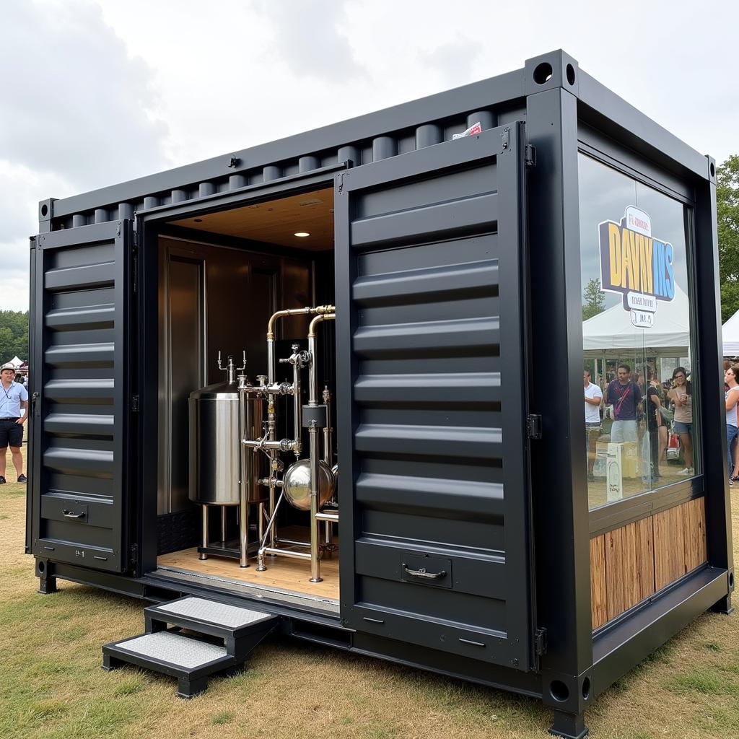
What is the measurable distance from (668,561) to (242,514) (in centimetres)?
280

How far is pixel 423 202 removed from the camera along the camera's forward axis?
3.04 metres

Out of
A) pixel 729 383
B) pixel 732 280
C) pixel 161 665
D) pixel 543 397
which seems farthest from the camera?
pixel 732 280

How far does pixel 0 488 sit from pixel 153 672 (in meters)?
7.63

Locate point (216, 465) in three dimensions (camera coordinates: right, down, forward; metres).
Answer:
(-1.14, 0.72, 5.04)

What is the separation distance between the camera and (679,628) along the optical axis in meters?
3.71

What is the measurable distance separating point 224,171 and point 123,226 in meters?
0.86

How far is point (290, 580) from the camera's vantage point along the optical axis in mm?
4418

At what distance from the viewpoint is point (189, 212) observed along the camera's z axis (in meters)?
4.23

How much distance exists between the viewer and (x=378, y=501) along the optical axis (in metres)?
3.13

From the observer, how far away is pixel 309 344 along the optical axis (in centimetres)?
455

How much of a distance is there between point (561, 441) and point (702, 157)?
2.75 m

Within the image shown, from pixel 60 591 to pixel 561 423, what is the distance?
4038mm

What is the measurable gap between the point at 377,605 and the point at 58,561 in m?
2.69

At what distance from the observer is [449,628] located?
2877mm

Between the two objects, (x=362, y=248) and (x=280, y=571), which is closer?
(x=362, y=248)

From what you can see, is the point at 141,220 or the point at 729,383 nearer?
the point at 141,220

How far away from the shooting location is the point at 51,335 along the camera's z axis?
4.86 metres

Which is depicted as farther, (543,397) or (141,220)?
(141,220)

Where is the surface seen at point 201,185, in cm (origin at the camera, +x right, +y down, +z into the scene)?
(-103, -113, 414)

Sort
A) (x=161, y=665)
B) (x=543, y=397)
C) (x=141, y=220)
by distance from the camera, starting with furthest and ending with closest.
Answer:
1. (x=141, y=220)
2. (x=161, y=665)
3. (x=543, y=397)

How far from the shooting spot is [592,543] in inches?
118

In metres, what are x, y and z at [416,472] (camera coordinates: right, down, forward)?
(0.21, 0.46, 3.04)
